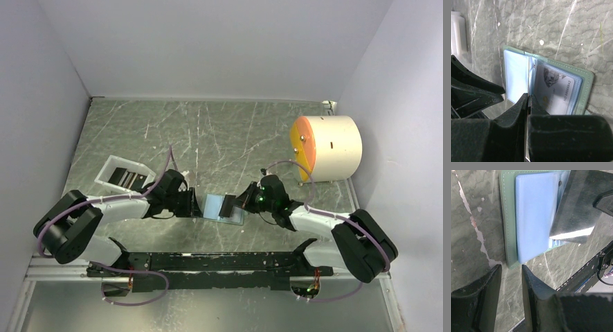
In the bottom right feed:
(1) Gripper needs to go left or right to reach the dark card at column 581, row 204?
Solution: Right
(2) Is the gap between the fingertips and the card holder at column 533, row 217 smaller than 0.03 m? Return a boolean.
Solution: False
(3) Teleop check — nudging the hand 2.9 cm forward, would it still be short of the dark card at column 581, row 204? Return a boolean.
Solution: True
